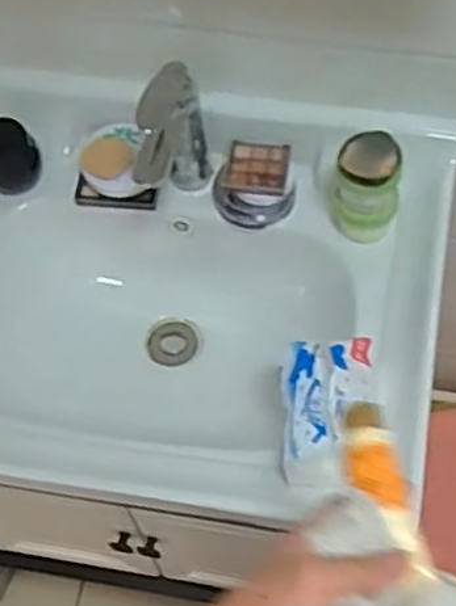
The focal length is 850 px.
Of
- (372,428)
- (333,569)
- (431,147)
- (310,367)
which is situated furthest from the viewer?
(431,147)

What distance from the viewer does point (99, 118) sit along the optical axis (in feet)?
3.457

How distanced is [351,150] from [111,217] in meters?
0.309

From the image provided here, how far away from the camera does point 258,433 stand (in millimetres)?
1002

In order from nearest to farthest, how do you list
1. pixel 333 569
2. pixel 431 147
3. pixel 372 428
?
pixel 333 569 < pixel 372 428 < pixel 431 147

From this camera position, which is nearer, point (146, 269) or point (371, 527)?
point (371, 527)

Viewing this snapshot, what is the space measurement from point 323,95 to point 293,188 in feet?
0.356

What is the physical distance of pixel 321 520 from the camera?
48.7 cm

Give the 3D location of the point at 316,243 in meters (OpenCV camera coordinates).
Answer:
(0.104, -0.069, 1.003)

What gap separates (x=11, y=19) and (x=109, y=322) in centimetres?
36.0

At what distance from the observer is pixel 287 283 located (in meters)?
1.017

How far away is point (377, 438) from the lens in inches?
19.75

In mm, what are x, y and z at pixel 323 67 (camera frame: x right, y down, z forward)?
(108, -262, 972)

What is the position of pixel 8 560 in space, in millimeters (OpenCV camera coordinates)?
(-328, 386, 1249)

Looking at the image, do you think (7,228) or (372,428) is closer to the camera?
(372,428)

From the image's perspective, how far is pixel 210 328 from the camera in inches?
41.40

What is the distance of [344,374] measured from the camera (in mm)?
800

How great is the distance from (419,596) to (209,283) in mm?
637

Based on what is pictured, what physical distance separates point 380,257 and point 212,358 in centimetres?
24.5

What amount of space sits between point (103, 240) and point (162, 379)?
181 mm

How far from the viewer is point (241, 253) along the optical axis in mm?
1029

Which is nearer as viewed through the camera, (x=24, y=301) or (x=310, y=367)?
(x=310, y=367)

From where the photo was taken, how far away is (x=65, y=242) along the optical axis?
1.022 meters
